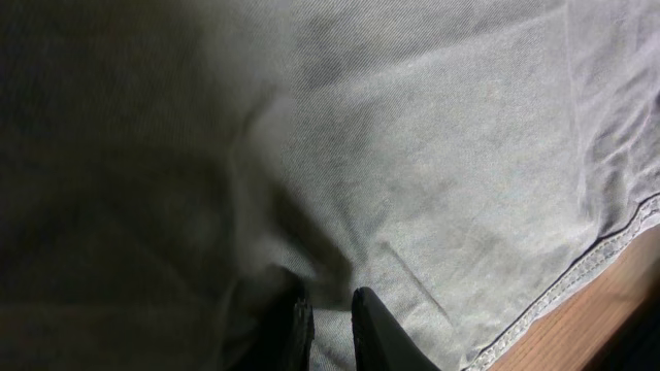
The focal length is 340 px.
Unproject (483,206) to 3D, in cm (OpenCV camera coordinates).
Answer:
(5.4, 0.8, 12.1)

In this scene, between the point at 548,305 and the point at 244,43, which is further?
the point at 548,305

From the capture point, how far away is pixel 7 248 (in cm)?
6.1

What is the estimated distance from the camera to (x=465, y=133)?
108mm

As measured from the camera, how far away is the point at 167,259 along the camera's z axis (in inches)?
2.91

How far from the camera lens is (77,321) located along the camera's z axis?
69 millimetres

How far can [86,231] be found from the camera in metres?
0.066

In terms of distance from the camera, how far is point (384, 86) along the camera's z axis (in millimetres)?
89

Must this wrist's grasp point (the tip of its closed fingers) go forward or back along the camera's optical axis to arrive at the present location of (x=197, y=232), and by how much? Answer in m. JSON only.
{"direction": "back", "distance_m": 0.020}

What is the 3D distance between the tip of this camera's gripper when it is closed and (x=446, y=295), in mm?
50

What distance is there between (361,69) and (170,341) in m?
0.081

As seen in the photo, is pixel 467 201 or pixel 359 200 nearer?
pixel 359 200

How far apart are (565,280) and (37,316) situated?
200 millimetres

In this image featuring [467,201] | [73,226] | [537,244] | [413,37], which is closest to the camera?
[73,226]

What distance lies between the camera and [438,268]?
0.382 ft

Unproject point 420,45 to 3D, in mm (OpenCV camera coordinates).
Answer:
(24, -39, 92)

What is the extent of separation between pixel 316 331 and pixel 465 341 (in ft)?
0.241

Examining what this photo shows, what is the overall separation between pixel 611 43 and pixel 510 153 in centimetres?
6.7

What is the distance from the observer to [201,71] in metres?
0.068

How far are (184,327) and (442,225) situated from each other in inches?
3.25

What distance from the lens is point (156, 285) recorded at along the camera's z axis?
0.074m

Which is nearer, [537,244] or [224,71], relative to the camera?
[224,71]

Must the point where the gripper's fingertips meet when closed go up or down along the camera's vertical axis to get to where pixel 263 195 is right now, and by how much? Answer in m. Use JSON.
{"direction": "up", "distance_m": 0.031}

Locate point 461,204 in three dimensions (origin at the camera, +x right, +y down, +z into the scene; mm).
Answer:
(44, 6, 115)

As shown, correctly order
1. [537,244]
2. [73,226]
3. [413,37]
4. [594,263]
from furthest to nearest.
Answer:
1. [594,263]
2. [537,244]
3. [413,37]
4. [73,226]

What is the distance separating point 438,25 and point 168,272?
9.4 cm

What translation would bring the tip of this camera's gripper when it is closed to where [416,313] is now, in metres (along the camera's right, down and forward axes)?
(0.030, 0.011, 0.022)
